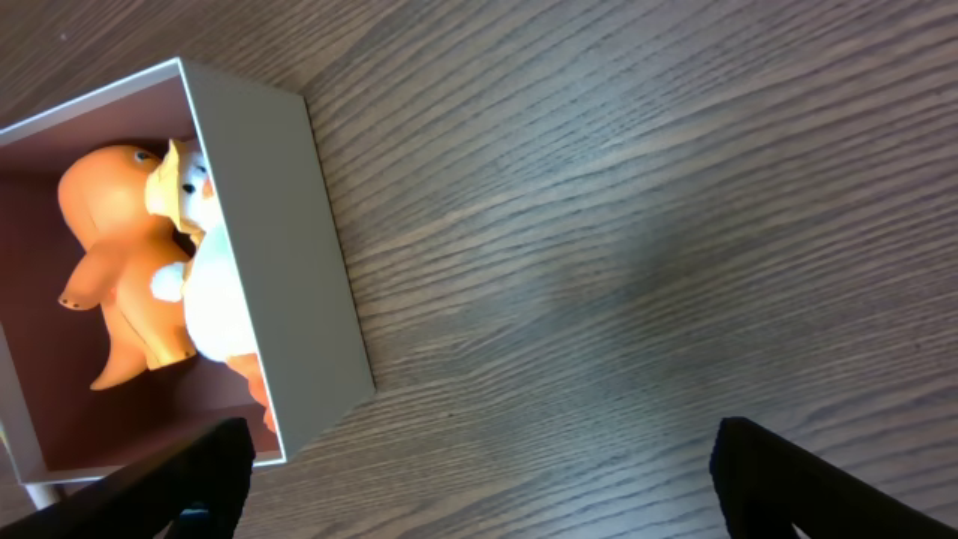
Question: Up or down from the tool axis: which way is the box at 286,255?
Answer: Go down.

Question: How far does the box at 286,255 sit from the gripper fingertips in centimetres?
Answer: Around 19.2 cm to the box at 286,255.

